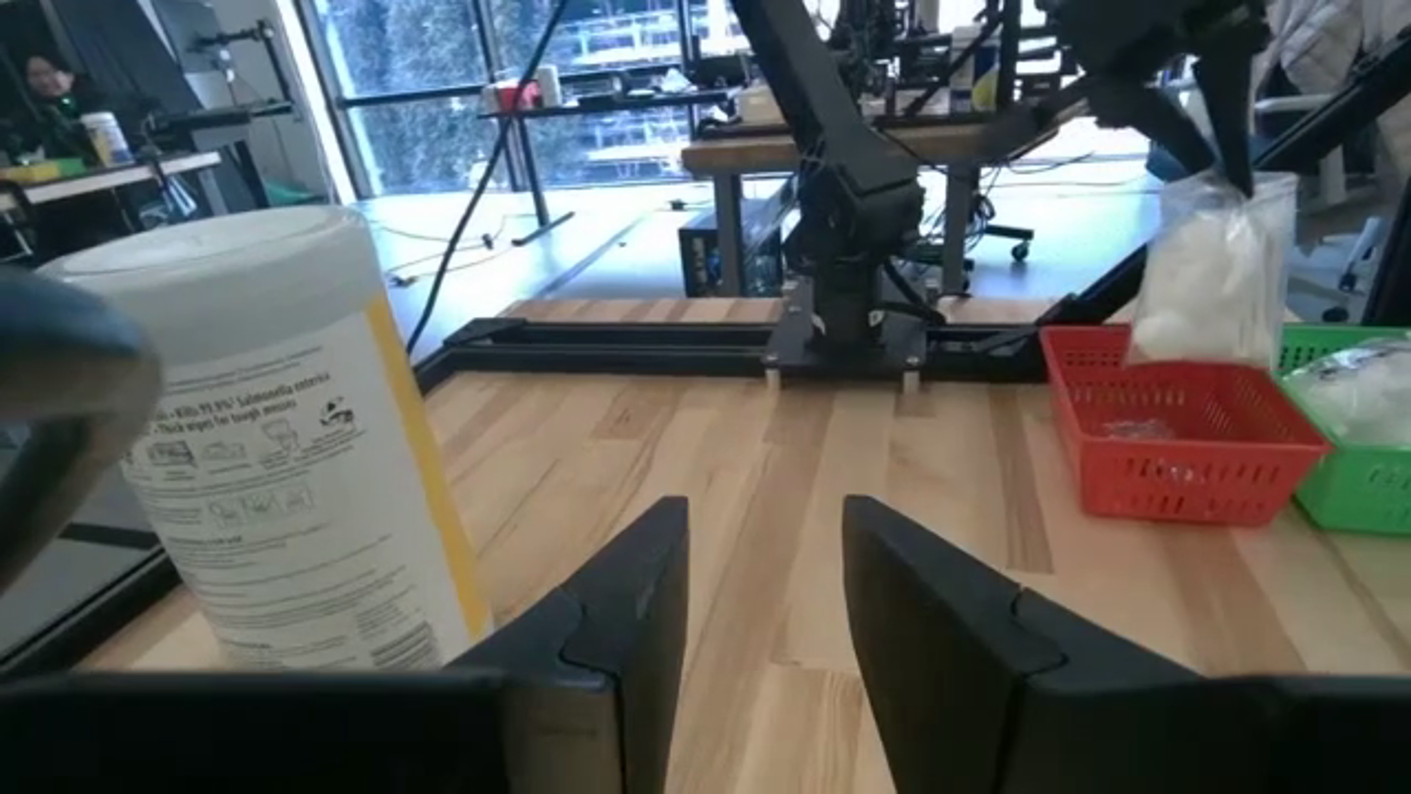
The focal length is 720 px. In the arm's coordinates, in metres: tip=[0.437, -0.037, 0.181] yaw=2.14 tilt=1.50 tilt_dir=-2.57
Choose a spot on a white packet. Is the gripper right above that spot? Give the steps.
White packet: at (1213, 296)
Spot straight below the gripper: below the picture
Gap right in the picture ≈ 0.225 m
Gap up in the picture ≈ 0.235 m
Picture right, in the arm's axes = (cos(yaw), sin(yaw)) = (cos(2.14), sin(2.14)) = (-0.539, 0.842)
Picture up, in the arm's axes = (-sin(yaw), cos(yaw)) = (-0.842, -0.539)
Move = gap right × picture right + gap up × picture up = 0.225 × (-0.539, 0.842) + 0.235 × (-0.842, -0.539) = (-0.319, 0.063) m
Goal = tip + move = (0.437, -0.037) + (-0.319, 0.063) = (0.118, 0.026) m
Length of the move = √((-0.319)² + 0.063²) = 0.325 m
Lined up (within 0.02 m)? 0.325 ≥ 0.02, so no
